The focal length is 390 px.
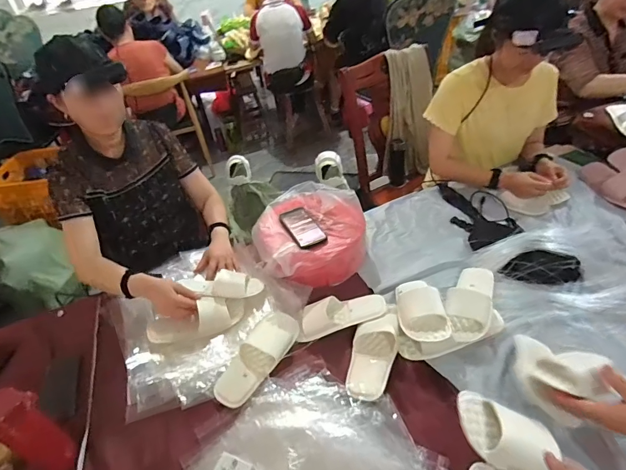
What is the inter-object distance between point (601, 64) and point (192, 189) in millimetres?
1521

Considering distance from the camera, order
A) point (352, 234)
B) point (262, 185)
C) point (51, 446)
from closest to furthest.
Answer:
point (51, 446) → point (352, 234) → point (262, 185)

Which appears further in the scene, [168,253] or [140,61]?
[140,61]

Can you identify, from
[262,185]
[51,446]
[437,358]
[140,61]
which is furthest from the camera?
[140,61]

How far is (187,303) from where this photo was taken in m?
0.925

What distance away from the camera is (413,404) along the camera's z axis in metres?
0.748

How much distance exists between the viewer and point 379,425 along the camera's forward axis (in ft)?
2.351

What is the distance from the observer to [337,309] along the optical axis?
91.1 centimetres

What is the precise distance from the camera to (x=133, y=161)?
1.103 metres

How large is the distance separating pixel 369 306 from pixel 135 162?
0.768 metres

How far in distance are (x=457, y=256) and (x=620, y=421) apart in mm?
503

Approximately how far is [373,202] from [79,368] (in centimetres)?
118.7

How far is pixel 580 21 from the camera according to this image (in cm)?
136.6

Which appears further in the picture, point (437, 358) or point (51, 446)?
point (437, 358)

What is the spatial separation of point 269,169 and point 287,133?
26.4 centimetres

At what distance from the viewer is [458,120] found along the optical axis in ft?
3.770

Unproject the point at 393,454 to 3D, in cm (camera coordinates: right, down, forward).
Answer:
(13.9, 37.8, 66.9)

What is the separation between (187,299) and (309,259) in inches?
12.03

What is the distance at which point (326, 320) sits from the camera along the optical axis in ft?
2.825

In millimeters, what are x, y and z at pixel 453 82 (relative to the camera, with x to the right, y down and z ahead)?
(395, -429, 1094)

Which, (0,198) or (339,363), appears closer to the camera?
(339,363)

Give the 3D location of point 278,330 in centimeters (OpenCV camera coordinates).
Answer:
(-7.7, 21.3, 86.6)

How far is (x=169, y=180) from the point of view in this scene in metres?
1.174
